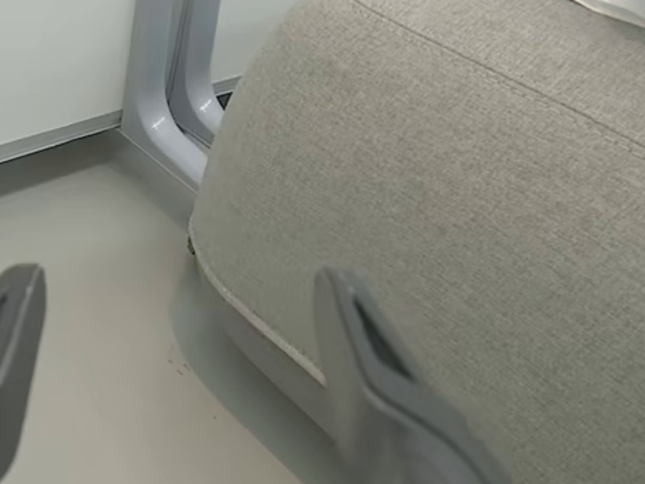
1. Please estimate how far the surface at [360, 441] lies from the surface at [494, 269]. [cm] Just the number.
28.3
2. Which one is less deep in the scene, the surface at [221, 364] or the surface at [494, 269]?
surface at [494, 269]
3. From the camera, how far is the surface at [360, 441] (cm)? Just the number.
9.4
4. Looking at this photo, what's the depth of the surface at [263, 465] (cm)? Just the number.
53.8
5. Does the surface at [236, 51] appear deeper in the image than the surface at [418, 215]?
yes
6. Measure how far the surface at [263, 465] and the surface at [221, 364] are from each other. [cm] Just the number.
10.4
